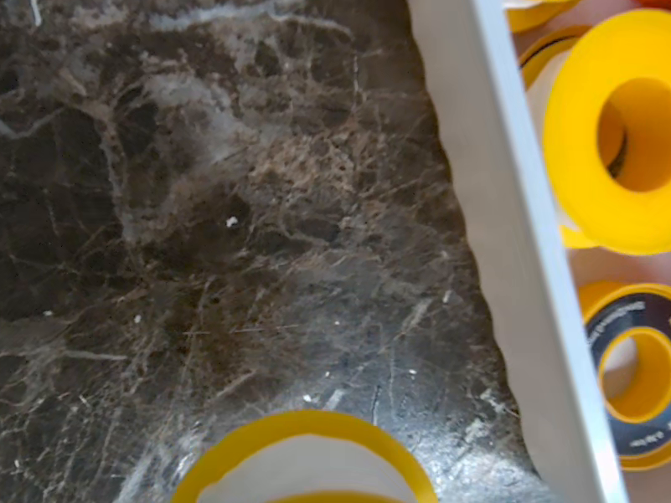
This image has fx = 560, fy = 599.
**Question:** What distance separates point (83, 205) from the camera? Use a full sentence.
**Answer:** From the lens, point (83, 205) is about 6.4 inches away.

**Question:** Please determine how far apart point (83, 205) and point (663, 169) are. Use a full sentence.
**Answer:** A straight line from point (83, 205) to point (663, 169) would be 6.3 inches long.

**Question:** Can you measure point (508, 359) to point (19, 397)? Use a full sentence.
**Answer:** The 3D distance between point (508, 359) and point (19, 397) comes to 5.9 inches.

**Question:** How much distance separates the camera from point (494, 480)? Use a full sentence.
**Answer:** From the viewpoint of this photo, point (494, 480) is 7.7 inches away.

**Question:** Is the camera more than 3 inches away from point (646, 83)? Yes or no?
**Answer:** Yes

**Question:** How far is point (663, 169) from me, looking through this camera? Use a full sentence.
**Answer:** Relative to the camera, point (663, 169) sits at a depth of 6.0 inches.

**Question:** Range to point (58, 260)? Use a full sentence.
**Answer:** The camera sees point (58, 260) at a depth of 6.4 inches.

**Question:** how far away is point (508, 359) from the camera in this shot
Use a full sentence.
**Answer:** Along the camera's viewing axis, point (508, 359) is 7.2 inches out.

